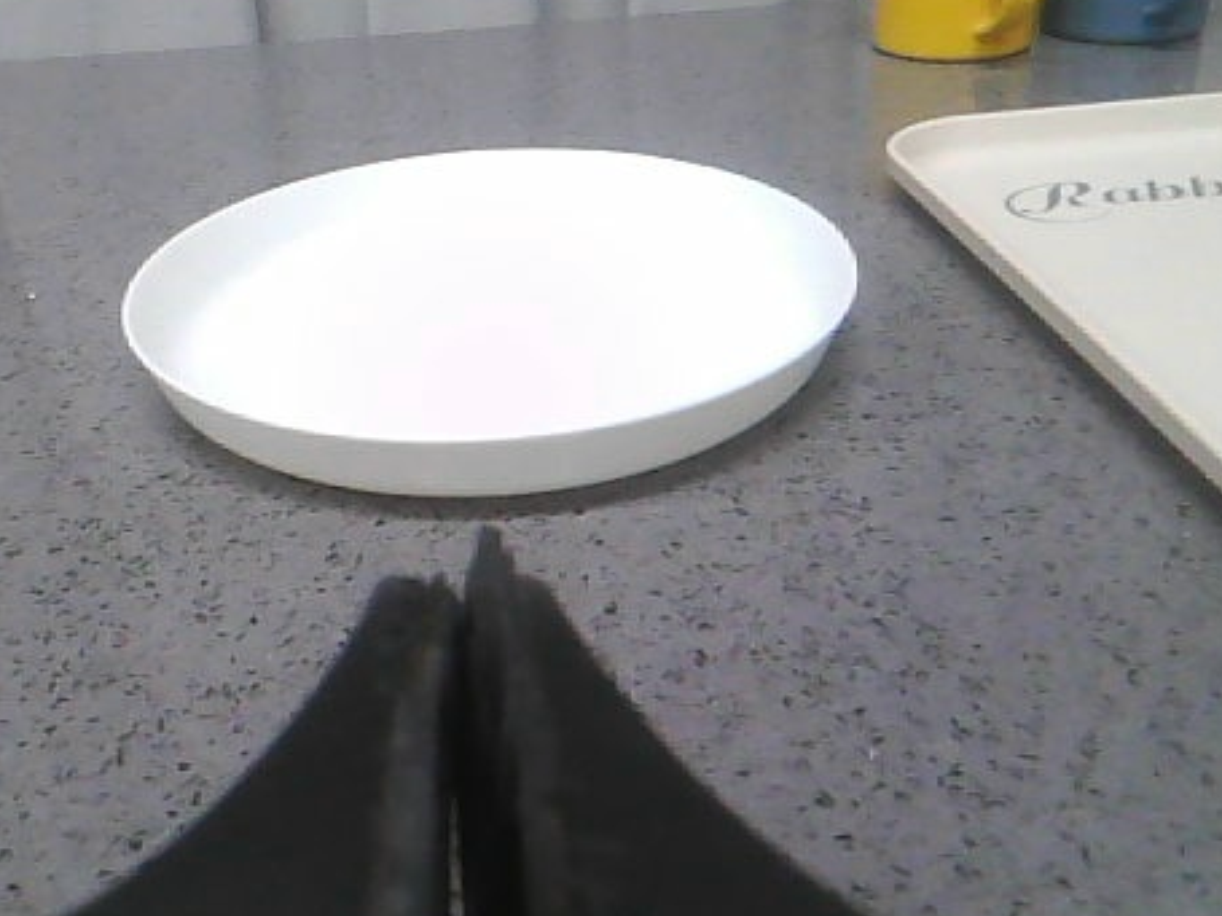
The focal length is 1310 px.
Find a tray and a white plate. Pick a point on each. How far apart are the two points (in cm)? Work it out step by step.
Tray: pixel (1153, 224), depth ≈ 38.1 cm
White plate: pixel (474, 323), depth ≈ 35.3 cm
Gap across the image ≈ 19.7 cm
Depth gap = 38.1 - 35.3 = 2.8 cm
Total distance = √(gap across the image² + depth gap²) = √(19.7² + 2.8²) = 19.9 cm
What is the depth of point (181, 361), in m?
0.33
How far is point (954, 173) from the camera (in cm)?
43.3
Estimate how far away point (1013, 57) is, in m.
0.57
